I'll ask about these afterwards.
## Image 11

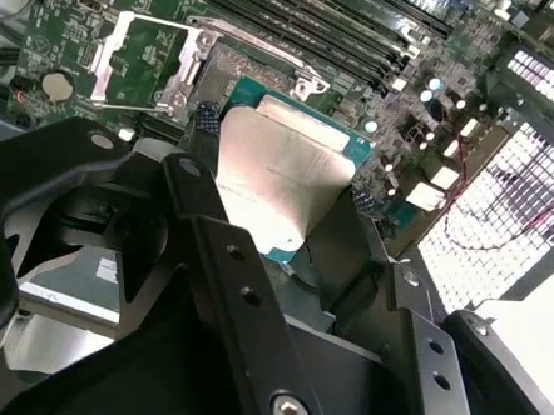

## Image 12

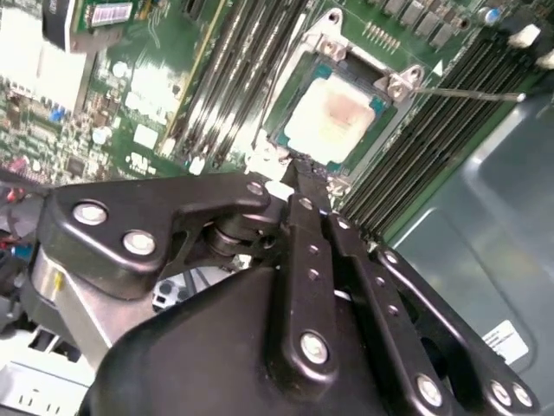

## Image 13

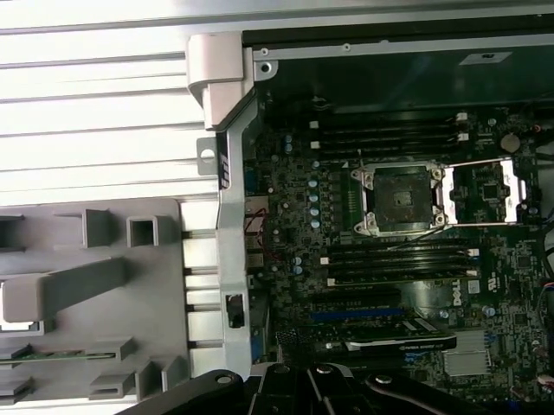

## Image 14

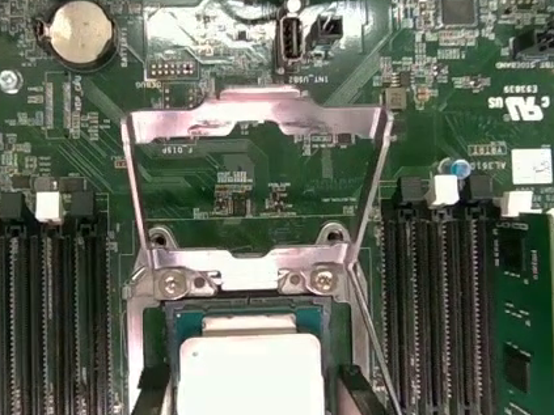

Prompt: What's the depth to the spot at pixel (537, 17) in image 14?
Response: about 17.7 centimetres

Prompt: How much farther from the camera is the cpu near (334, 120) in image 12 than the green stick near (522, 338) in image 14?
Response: 4.4 centimetres

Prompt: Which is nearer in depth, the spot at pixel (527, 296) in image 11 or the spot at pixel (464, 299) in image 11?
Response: the spot at pixel (527, 296) in image 11

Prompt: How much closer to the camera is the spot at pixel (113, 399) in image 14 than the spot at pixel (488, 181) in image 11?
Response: 17.1 centimetres

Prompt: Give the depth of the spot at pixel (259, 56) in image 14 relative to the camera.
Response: about 16.6 centimetres

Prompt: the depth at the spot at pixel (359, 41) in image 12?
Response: about 18.6 centimetres

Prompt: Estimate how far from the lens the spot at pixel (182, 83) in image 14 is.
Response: about 16.3 centimetres

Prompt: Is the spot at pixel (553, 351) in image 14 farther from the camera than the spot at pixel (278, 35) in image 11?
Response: nope

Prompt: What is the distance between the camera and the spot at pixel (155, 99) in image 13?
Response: about 37.8 centimetres

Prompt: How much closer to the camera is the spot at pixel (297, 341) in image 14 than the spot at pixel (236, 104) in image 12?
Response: 4.9 centimetres

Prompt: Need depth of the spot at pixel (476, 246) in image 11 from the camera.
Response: about 31.8 centimetres

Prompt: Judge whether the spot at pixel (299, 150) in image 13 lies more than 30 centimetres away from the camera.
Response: yep

